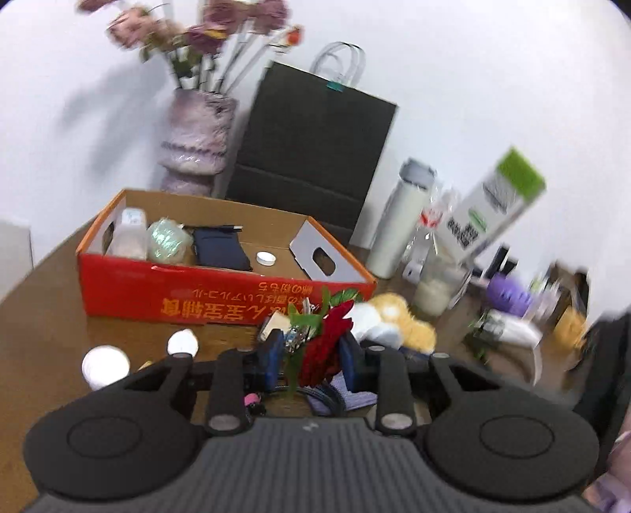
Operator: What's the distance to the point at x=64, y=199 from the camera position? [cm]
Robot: 52.7 cm
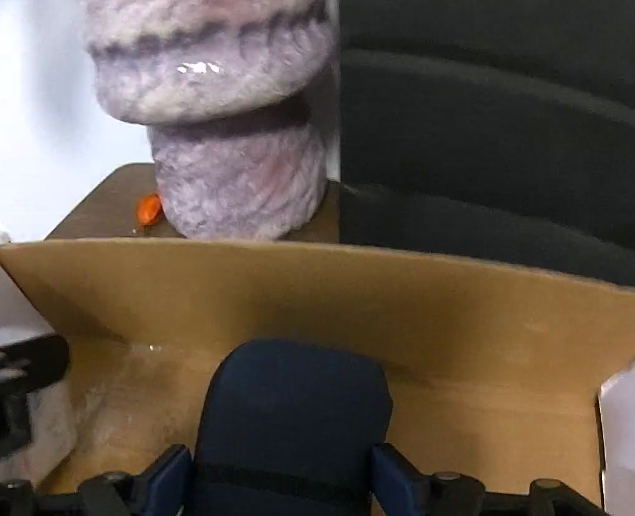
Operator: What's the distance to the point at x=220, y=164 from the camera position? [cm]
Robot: 23.7 cm
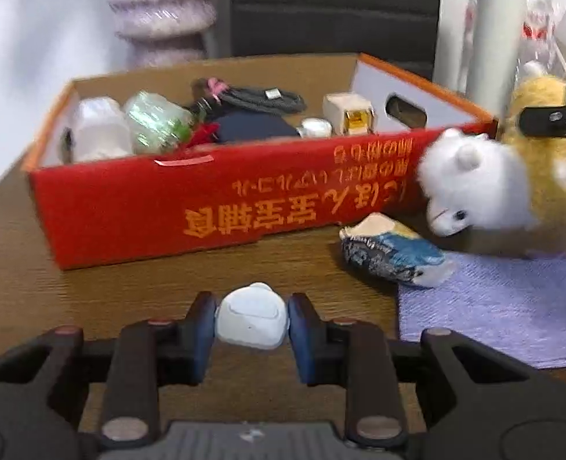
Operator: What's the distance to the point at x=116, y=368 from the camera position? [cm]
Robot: 7.8 cm
